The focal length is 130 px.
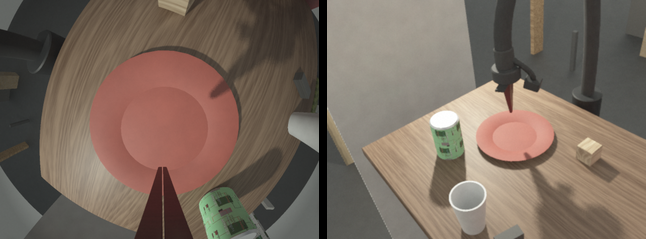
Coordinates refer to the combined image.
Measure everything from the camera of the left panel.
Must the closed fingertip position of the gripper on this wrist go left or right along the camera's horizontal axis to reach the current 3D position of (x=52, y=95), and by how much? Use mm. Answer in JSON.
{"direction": "left", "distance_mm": 192}

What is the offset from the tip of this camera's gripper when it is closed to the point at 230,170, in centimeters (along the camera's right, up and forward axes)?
(12.2, -5.1, 8.9)

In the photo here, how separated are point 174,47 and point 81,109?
164 mm

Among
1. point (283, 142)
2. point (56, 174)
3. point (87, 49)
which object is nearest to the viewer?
point (87, 49)

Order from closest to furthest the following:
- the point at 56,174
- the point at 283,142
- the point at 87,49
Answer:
the point at 87,49 → the point at 283,142 → the point at 56,174

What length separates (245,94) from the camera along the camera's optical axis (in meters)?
0.157

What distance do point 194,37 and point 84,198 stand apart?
370 millimetres

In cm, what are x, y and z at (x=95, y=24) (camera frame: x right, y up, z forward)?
(-10.2, 15.0, 14.2)

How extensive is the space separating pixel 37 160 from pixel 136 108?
7.913ft

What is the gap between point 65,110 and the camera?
0.556ft

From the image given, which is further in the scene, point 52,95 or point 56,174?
point 56,174

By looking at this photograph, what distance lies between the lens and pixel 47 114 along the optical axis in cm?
17.2

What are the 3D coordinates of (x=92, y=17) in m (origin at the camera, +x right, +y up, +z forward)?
(-0.110, 0.169, 0.138)

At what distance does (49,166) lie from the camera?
0.643 feet

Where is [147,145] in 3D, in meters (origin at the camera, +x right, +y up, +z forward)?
(-0.017, -0.036, 0.172)

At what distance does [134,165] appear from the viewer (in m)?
0.176

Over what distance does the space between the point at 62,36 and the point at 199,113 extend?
5.775 feet

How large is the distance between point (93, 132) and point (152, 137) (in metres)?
0.083

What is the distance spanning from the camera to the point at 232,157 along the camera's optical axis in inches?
6.99

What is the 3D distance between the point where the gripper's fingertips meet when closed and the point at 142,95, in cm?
9.9

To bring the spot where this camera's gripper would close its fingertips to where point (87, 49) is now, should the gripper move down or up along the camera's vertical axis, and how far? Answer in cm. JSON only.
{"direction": "up", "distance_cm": 14.8}

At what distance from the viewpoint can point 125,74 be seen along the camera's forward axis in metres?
0.146

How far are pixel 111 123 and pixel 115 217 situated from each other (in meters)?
0.228

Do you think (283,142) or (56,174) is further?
(56,174)

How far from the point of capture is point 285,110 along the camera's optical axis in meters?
0.159

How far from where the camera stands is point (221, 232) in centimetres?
10.4

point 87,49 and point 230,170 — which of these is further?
point 230,170
